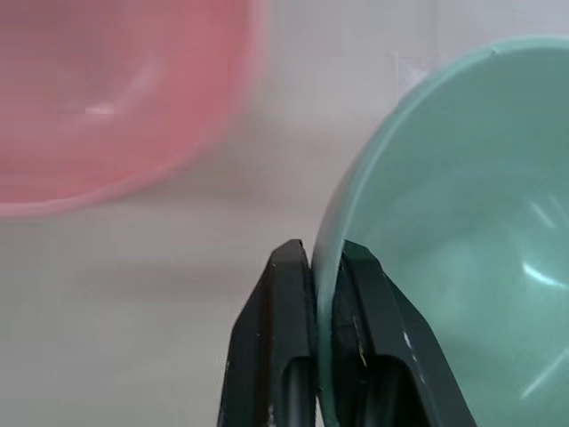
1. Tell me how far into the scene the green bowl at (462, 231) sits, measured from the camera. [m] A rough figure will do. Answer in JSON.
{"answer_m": 0.12}
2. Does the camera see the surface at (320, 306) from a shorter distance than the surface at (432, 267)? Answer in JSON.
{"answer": true}
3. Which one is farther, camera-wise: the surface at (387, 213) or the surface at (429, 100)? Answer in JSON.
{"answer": "surface at (387, 213)"}
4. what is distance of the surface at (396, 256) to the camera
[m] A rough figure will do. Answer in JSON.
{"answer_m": 0.12}
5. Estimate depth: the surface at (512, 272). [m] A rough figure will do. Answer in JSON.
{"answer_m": 0.13}
